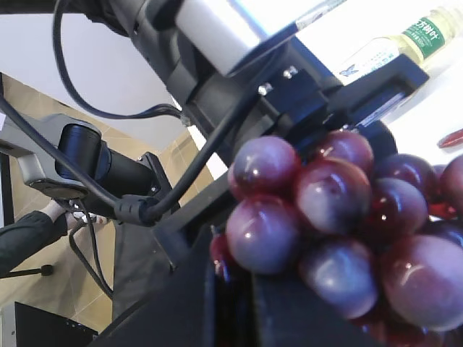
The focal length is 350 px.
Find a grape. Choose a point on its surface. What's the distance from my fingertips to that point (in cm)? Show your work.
Where the fingertips would meet: pixel (229, 234), depth ≈ 12.1 cm
Grape: pixel (336, 269), depth ≈ 7.6 cm
Forward = object depth − fingertip depth = 7.6 − 12.1 = -4.5 cm
Right of the fingertips ≈ 2.3 cm
Down from the fingertips ≈ -0.2 cm
Distance = √(forward² + right² + down²) = √((-4.5)² + 2.3² + (-0.2)²) = 5.1 cm
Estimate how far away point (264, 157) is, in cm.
8.6
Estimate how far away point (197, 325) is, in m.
0.066
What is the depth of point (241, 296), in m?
0.084
